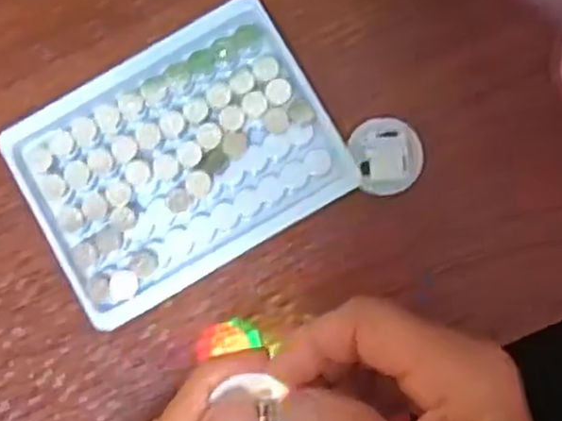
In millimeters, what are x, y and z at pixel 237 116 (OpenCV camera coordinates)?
(-19, -40, 308)

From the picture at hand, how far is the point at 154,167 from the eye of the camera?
311mm

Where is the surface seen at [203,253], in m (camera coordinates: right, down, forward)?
(-0.033, 0.019, 0.311)

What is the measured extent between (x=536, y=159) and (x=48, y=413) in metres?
0.241

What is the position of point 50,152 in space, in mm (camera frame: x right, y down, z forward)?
(-100, -25, 312)

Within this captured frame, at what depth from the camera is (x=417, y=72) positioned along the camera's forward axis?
0.323 metres

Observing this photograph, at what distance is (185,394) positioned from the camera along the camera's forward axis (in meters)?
0.260

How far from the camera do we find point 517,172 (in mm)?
314

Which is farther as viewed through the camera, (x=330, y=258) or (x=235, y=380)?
(x=330, y=258)

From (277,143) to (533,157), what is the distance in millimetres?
111

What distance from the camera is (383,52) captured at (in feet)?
1.072

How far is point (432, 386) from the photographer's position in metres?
0.225

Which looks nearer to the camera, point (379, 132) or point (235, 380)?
point (235, 380)

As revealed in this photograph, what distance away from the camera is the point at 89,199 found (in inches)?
12.19

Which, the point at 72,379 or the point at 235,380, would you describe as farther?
the point at 72,379

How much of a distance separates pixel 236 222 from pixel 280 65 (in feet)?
0.230

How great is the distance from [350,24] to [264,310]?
136 mm

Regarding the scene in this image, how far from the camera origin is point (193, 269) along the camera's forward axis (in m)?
0.310

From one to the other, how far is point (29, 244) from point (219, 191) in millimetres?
92

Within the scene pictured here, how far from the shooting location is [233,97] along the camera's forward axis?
1.011ft

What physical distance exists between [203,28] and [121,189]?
0.079 metres
